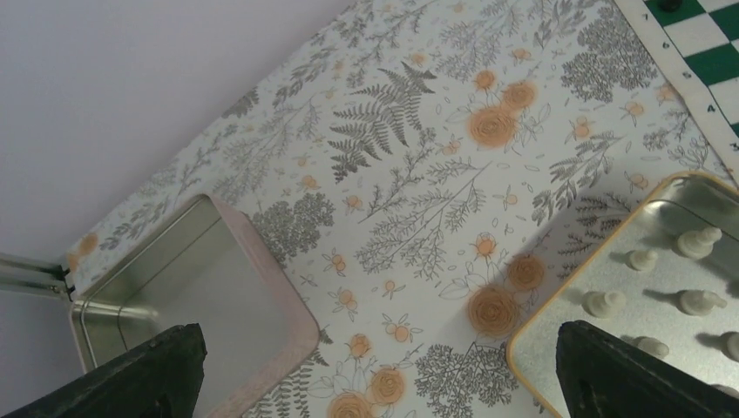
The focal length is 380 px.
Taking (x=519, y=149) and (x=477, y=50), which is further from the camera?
(x=477, y=50)

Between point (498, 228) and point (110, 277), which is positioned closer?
point (498, 228)

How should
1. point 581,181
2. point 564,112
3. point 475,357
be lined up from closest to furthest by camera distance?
point 475,357, point 581,181, point 564,112

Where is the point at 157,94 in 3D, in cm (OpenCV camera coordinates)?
(-24.0, -12.7, 42.0)

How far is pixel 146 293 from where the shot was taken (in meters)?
0.41

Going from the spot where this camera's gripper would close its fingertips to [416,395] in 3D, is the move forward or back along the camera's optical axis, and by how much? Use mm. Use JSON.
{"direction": "forward", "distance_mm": 204}

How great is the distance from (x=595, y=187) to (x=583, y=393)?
0.28 metres

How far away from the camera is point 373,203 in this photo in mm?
372

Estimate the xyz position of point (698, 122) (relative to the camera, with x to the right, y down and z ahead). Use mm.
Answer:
(270, -70, 307)

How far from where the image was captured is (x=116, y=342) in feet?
1.24

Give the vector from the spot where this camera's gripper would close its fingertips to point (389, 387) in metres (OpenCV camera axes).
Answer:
(0.013, 0.113, 0.212)

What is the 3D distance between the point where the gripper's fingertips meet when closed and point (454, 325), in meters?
0.23

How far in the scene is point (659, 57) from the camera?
33.7 cm

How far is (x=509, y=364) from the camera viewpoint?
246 mm

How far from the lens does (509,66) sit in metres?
0.38

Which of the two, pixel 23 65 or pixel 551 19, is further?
pixel 551 19

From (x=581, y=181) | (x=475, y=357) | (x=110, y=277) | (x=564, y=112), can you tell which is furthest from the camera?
(x=110, y=277)

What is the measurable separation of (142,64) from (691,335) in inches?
20.97

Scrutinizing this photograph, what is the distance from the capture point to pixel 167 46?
39.2 centimetres

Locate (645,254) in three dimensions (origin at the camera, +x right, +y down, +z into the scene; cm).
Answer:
(20.2, 3.5, 27.6)

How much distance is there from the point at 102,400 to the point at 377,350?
278 millimetres

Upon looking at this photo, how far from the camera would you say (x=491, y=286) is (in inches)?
12.27

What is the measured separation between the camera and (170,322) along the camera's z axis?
403 mm

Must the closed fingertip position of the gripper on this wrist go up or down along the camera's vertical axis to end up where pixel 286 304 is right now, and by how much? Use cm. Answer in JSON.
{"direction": "down", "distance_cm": 4.7}

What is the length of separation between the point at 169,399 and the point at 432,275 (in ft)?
0.88

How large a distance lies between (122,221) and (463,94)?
432 mm

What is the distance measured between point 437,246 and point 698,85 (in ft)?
0.85
